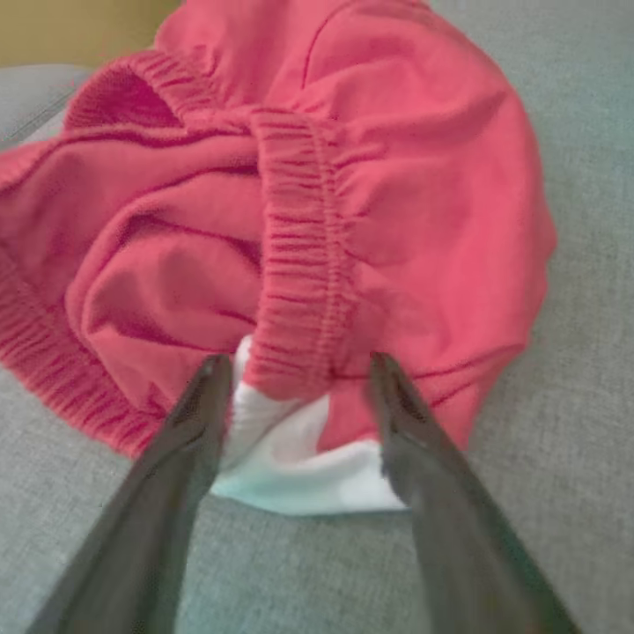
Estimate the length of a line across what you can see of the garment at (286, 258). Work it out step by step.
Real size ≈ 13.7 cm
Edge pixels: (68, 423), (513, 88)
Size in the image = sqrt((513 - 68)^2 + (423 - 88)^2) = 557 px
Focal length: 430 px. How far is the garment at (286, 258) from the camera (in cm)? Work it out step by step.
Distance from the camera = focal length * real size / size in the image = 430 * 13.7 / 557 = 10.6 cm
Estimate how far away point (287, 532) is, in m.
0.102
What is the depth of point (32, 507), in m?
0.117
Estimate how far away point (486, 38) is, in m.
0.241
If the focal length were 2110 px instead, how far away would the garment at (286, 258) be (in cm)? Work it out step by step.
Distance from the camera = focal length * real size / size in the image = 2110 * 13.7 / 557 = 51.9 cm
